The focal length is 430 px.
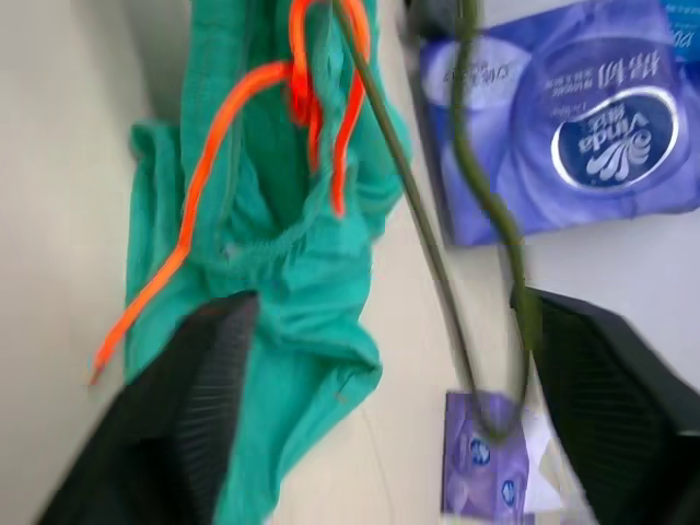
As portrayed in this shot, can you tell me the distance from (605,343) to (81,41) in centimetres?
23.1

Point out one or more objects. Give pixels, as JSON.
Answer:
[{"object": "cloth", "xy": [286, 284]}]

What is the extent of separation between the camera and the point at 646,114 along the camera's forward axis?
46.0cm

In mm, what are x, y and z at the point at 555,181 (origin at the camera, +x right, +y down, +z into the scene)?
(229, -90, 478)

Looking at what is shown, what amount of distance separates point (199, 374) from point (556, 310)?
0.220 feet

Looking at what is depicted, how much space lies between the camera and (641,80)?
0.459 m

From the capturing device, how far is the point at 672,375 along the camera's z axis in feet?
0.210

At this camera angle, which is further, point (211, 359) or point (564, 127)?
point (564, 127)

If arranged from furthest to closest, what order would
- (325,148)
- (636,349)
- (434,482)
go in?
(434,482)
(325,148)
(636,349)

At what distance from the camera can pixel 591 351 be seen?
0.073 meters

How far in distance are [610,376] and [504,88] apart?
488 millimetres

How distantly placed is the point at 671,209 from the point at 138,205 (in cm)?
52.4

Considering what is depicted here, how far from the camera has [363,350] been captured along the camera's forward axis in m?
0.248

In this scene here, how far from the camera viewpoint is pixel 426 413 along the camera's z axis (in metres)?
0.431

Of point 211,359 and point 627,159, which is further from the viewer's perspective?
point 627,159

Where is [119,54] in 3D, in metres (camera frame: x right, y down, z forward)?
(-0.109, -0.100, 0.206)

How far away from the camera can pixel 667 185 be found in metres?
0.461

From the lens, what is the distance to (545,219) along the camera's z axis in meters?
0.480
